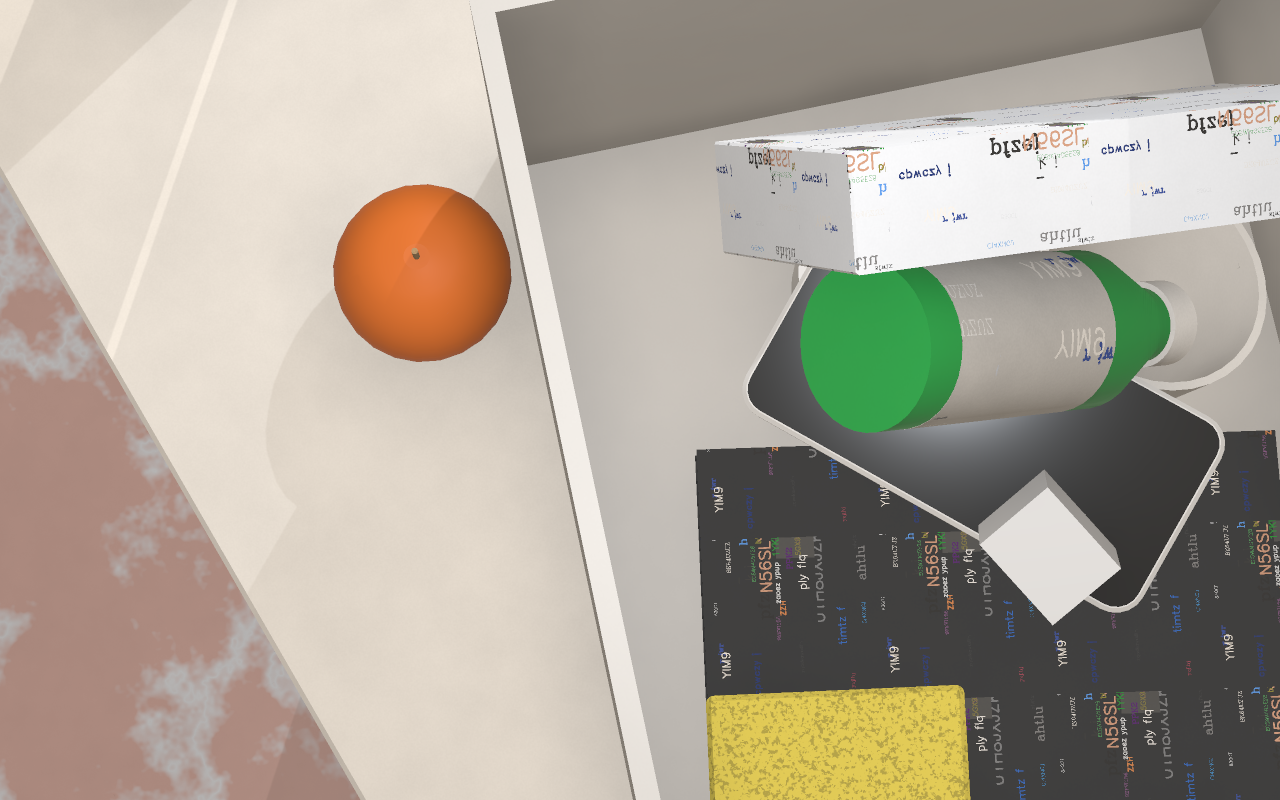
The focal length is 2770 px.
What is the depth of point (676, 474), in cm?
110.5
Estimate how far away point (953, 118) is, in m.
0.920
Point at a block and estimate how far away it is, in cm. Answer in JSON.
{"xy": [1048, 547], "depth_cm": 92.7}
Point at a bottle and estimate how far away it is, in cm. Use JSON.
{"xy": [986, 339], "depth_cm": 86.3}
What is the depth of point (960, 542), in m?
1.070
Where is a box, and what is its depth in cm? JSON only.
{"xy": [1003, 179], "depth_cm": 83.9}
